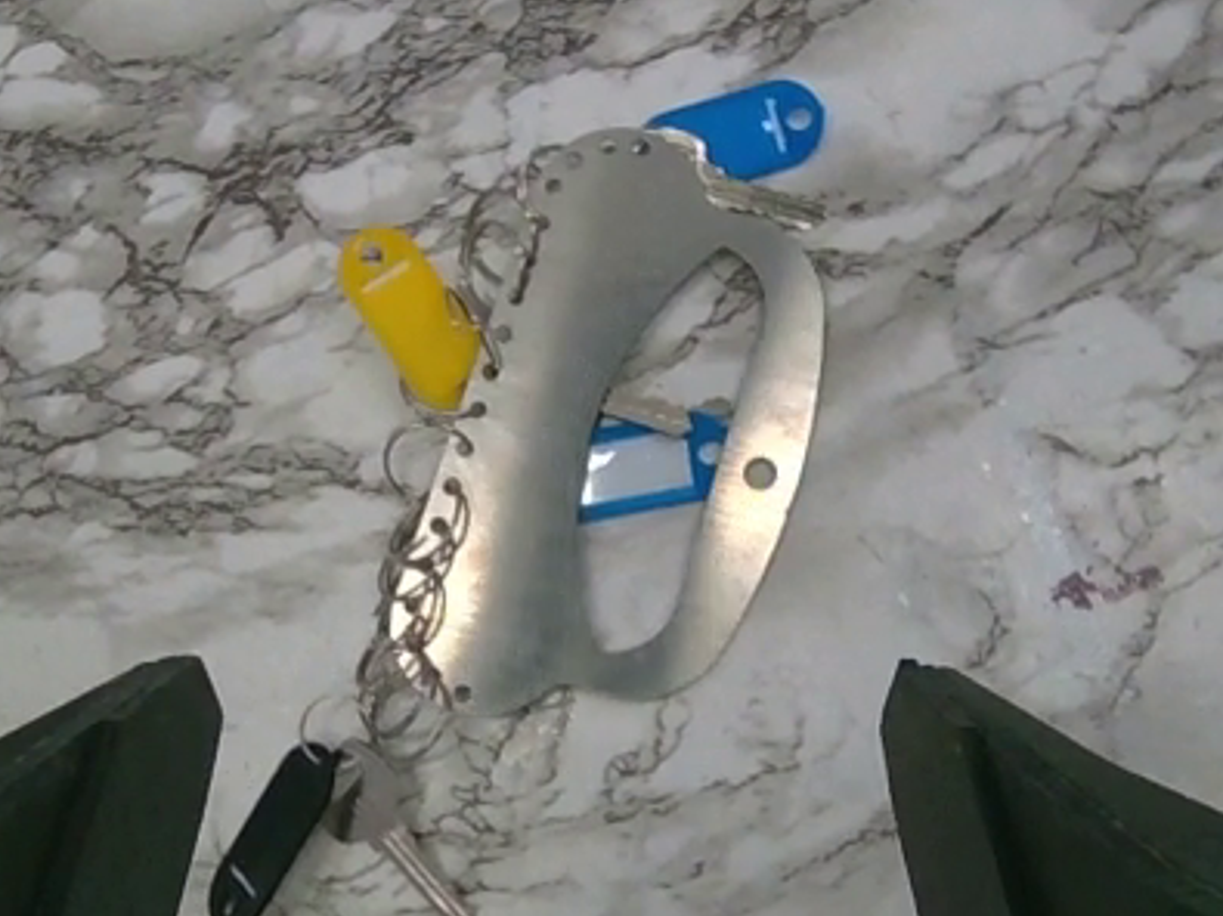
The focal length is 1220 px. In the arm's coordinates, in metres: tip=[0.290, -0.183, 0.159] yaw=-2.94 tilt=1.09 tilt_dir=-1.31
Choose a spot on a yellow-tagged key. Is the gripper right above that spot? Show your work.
Yellow-tagged key: pixel (400, 301)
Going straight down, the gripper lands at: (640, 747)
Offset right in the picture ≈ -0.053 m
Offset up in the picture ≈ 0.104 m
Picture right, in the arm's axes = (cos(yaw), sin(yaw)) = (cos(-2.94), sin(-2.94)) = (-0.980, -0.200)
Picture up, in the arm's axes = (-sin(yaw), cos(yaw)) = (0.200, -0.980)
Move = offset right × picture right + offset up × picture up = -0.053 × (-0.980, -0.200) + 0.104 × (0.200, -0.980) = (0.073, -0.091) m
New position = tip + move = (0.290, -0.183) + (0.073, -0.091) = (0.363, -0.274) m
Distance to move = √(0.073² + (-0.091)²) = 0.117 m
Lined up (within 0.02 m)? 0.117 ≥ 0.02, so no
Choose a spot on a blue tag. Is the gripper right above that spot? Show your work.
Blue tag: pixel (760, 131)
Going straight down, the gripper lands at: (640, 747)
Offset right in the picture ≈ 0.033 m
Offset up in the picture ≈ 0.153 m
Picture right, in the arm's axes = (cos(yaw), sin(yaw)) = (cos(-2.94), sin(-2.94)) = (-0.980, -0.200)
Picture up, in the arm's axes = (-sin(yaw), cos(yaw)) = (0.200, -0.980)
Move = offset right × picture right + offset up × picture up = 0.033 × (-0.980, -0.200) + 0.153 × (0.200, -0.980) = (-0.002, -0.157) m
New position = tip + move = (0.290, -0.183) + (-0.002, -0.157) = (0.288, -0.340) m
Distance to move = √((-0.002)² + (-0.157)²) = 0.157 m
Lined up (within 0.02 m)? 0.157 ≥ 0.02, so no
